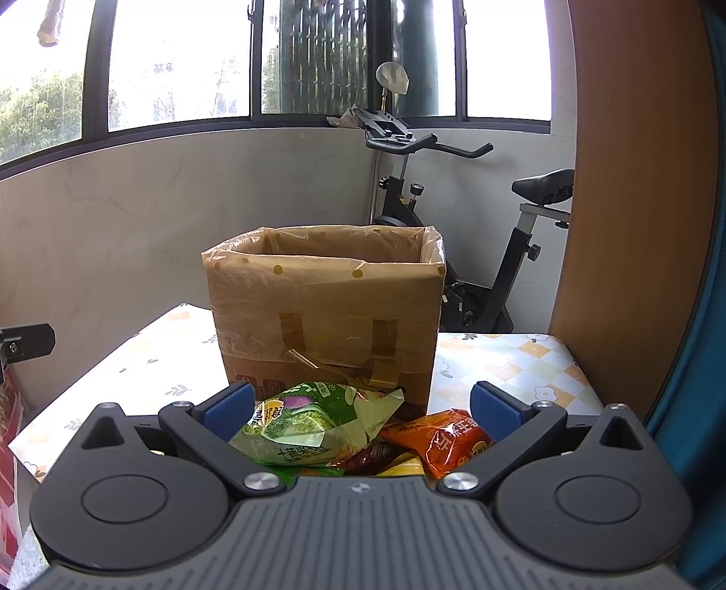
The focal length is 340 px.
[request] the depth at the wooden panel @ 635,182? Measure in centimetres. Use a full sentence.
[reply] The estimated depth of the wooden panel @ 635,182 from the camera is 42.9 centimetres.
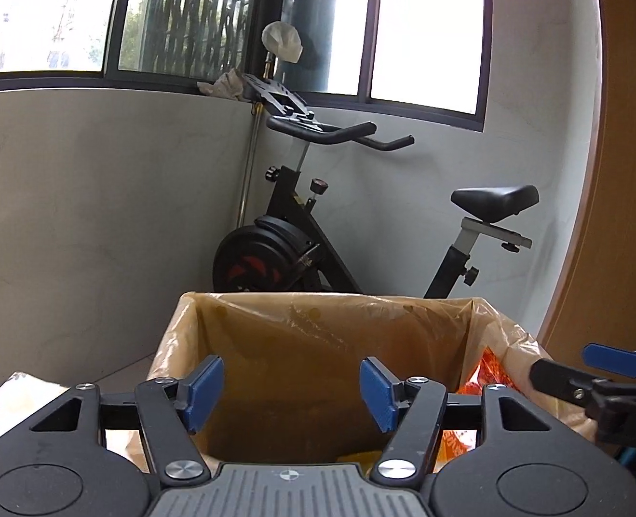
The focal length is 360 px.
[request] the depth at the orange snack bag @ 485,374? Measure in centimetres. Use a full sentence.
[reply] The estimated depth of the orange snack bag @ 485,374 from the camera is 28.4 centimetres.
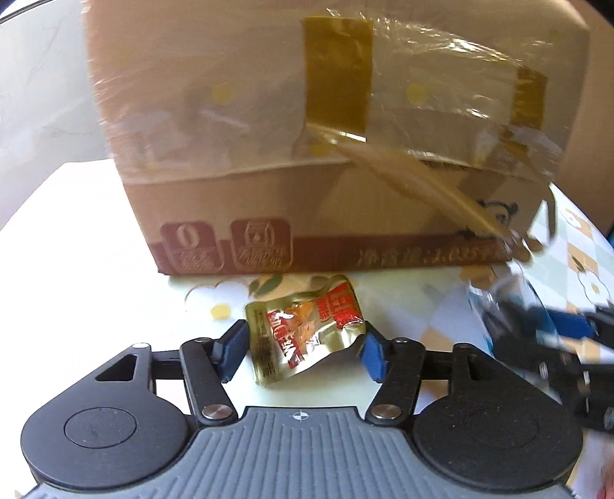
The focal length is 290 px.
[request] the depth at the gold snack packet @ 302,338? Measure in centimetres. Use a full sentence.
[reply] The estimated depth of the gold snack packet @ 302,338 from the camera is 13.2 centimetres.
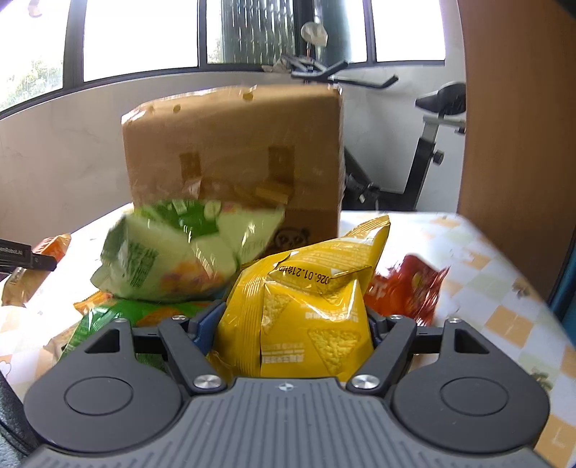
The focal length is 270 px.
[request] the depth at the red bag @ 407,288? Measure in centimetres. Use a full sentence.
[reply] The estimated depth of the red bag @ 407,288 from the camera is 21.4 centimetres.
